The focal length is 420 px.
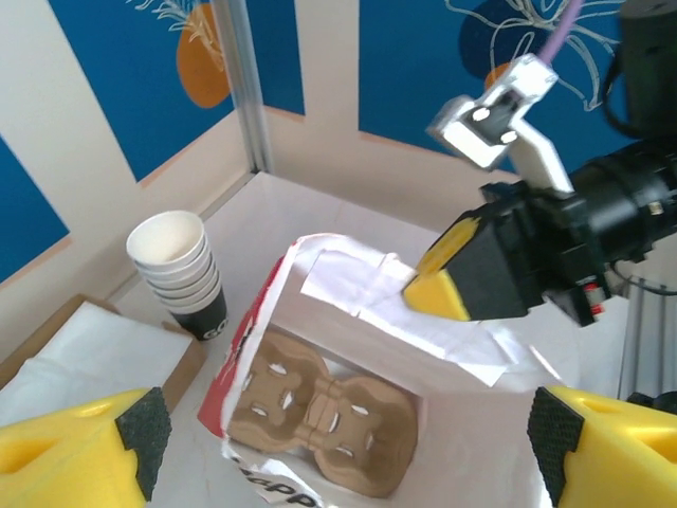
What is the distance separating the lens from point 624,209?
0.218 meters

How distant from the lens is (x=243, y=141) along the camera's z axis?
856 millimetres

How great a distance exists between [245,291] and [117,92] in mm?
339

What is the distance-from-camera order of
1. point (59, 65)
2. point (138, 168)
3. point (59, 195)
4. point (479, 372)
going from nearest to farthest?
point (479, 372), point (59, 65), point (59, 195), point (138, 168)

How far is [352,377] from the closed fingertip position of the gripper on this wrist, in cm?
36.9

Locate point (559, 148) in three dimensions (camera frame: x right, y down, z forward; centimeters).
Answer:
(31.3, -14.9, 58.7)

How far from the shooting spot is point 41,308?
585mm

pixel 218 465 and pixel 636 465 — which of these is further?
pixel 218 465

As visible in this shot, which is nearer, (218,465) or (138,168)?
(218,465)

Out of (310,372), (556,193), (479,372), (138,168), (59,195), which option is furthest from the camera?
(138,168)

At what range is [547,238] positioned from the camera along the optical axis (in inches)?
8.67

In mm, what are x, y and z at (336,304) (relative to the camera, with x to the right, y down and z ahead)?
(-1, 33, 272)

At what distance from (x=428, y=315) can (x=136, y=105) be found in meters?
0.558

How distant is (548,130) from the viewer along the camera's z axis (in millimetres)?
579

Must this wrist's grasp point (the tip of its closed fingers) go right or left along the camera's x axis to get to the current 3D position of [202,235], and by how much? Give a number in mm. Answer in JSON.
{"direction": "left", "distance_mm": 162}

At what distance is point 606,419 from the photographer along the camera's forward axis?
0.236 feet

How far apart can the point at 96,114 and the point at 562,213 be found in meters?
0.591

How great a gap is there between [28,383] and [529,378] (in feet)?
1.894

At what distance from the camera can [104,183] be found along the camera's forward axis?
60.6 cm

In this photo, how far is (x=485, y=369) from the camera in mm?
285

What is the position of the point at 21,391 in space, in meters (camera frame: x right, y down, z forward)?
(-0.394, 0.171, 0.512)

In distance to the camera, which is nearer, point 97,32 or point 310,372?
point 310,372

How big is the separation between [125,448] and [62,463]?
0.68 inches

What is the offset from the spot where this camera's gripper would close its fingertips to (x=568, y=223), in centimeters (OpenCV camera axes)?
(10.9, -4.9, 10.7)

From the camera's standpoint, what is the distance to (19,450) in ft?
0.234

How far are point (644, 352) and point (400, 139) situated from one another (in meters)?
0.480

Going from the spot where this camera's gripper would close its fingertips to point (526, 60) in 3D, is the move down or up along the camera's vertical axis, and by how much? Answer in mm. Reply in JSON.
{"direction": "up", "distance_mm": 129}
